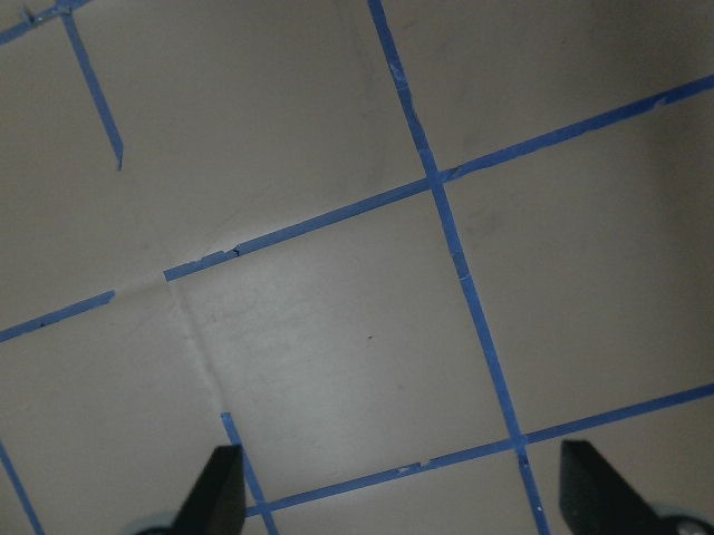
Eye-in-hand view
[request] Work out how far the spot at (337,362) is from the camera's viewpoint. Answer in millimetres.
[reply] about 462 mm
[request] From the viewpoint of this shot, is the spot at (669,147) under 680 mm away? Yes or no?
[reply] yes
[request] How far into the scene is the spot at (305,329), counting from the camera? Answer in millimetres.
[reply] about 459 mm
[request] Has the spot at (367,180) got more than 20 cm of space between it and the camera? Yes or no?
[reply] yes
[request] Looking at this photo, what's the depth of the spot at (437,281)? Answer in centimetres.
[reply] about 43.9 cm
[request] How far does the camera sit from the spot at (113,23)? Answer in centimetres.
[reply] about 42.6 cm
